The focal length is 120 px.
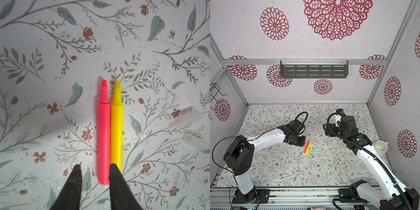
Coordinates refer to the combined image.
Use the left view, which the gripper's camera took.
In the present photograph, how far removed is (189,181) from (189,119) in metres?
0.10

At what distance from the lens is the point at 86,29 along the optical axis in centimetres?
12.9

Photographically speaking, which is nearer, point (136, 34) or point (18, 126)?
point (18, 126)

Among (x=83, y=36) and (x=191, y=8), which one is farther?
(x=191, y=8)

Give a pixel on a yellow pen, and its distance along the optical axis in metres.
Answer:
(116, 131), 0.144 metres

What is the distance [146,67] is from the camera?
159 millimetres

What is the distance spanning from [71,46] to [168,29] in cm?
13.2

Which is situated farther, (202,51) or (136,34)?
(202,51)

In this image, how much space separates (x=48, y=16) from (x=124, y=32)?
0.281 ft

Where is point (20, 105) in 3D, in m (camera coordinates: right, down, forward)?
(-0.089, 0.001, 0.118)

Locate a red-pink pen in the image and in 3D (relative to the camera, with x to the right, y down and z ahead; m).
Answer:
[103,138], at (-0.002, 0.037, 0.140)

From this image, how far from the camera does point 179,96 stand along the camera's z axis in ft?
0.60

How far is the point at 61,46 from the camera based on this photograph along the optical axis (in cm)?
12.3

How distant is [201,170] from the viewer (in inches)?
8.55

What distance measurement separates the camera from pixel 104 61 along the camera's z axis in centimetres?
14.0

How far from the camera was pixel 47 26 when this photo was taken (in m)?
0.12

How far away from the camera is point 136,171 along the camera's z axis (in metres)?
0.17

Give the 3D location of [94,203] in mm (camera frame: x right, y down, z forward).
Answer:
(-15, 125, 160)

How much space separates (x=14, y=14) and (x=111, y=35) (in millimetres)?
99
